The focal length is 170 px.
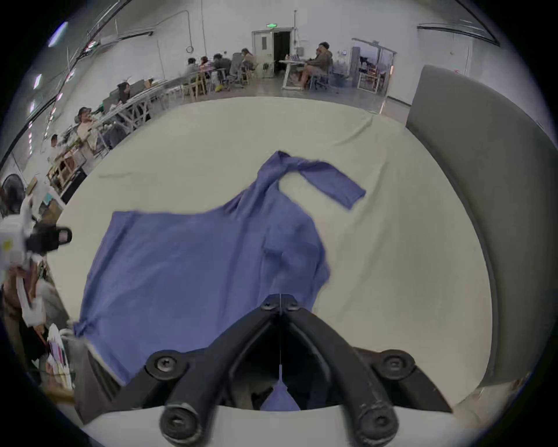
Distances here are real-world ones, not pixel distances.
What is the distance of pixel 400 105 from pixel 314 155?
23.110 ft

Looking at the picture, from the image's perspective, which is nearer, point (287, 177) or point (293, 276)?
point (293, 276)

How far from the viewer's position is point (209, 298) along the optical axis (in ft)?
0.780

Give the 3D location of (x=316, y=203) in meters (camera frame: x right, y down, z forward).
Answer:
(0.082, -0.043, 0.353)

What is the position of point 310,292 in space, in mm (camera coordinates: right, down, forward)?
(50, 106, 240)

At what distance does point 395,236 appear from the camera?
30.4cm

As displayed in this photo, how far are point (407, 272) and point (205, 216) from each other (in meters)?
0.438

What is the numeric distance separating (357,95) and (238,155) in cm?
523.2

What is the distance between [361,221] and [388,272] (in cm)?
12.0

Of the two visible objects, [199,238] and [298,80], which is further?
[298,80]

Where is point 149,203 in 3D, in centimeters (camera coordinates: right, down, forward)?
(-35.6, -5.4, 36.3)

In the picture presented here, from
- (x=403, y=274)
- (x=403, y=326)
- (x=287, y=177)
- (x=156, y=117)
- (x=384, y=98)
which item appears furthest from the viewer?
(x=384, y=98)

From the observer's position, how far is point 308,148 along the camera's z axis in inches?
19.16

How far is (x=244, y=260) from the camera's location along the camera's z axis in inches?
10.96

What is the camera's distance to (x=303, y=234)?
0.293m

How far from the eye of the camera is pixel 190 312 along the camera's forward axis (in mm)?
222

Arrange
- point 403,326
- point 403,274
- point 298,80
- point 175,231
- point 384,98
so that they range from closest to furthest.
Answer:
point 403,326 < point 403,274 < point 175,231 < point 298,80 < point 384,98

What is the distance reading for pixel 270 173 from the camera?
1.253ft

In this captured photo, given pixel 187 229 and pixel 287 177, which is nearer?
pixel 187 229

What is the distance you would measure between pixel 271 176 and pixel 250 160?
0.120 metres

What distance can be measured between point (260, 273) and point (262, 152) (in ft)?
1.205

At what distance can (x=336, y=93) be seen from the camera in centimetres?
328.8

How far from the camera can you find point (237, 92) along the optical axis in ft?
10.311
